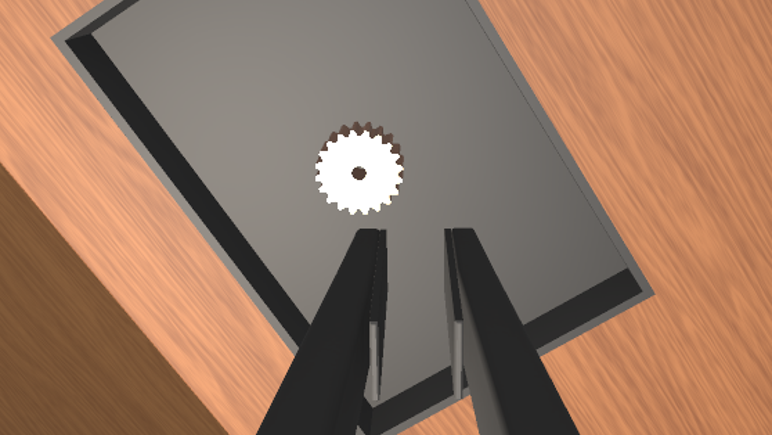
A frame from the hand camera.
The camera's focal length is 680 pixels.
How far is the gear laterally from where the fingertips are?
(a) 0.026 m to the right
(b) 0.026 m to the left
b
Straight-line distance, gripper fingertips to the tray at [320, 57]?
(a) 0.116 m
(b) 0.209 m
b
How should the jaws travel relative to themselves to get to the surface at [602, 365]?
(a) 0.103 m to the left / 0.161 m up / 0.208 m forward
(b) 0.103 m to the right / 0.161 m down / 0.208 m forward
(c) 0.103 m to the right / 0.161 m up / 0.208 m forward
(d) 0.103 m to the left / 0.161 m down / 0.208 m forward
b
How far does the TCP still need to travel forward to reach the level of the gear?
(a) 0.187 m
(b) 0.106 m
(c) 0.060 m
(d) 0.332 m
a
